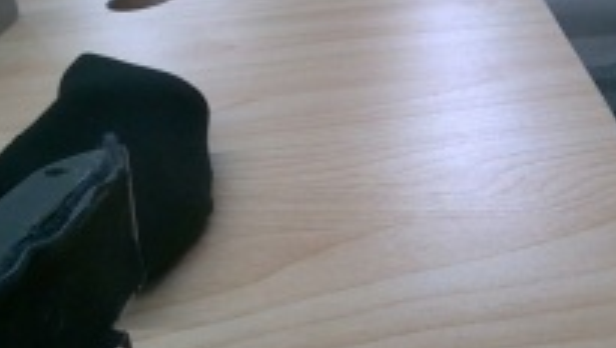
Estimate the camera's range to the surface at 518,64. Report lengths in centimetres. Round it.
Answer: 29
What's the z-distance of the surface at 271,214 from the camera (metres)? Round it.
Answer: 0.23
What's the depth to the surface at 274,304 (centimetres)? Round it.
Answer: 19
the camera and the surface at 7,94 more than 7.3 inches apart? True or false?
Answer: true
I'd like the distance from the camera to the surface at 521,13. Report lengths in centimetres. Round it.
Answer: 33
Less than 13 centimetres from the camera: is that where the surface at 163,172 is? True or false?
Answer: false
